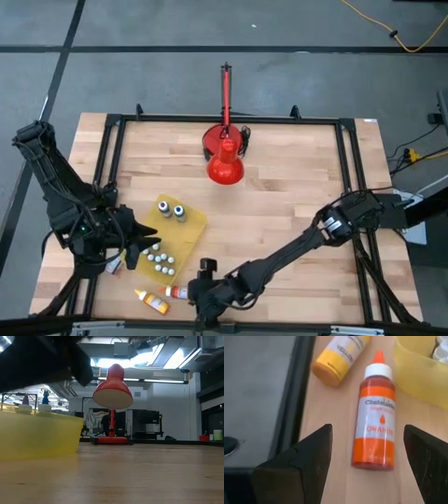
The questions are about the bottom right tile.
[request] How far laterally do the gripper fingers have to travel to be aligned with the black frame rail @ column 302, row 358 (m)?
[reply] 0.07 m to the left
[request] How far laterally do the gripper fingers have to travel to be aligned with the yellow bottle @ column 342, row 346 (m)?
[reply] 0.02 m to the left
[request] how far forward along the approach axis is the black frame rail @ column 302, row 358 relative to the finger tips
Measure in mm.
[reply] 130 mm
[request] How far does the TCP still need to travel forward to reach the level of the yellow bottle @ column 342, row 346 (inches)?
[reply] 4 in
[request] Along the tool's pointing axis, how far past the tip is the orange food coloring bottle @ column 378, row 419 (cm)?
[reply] 3 cm
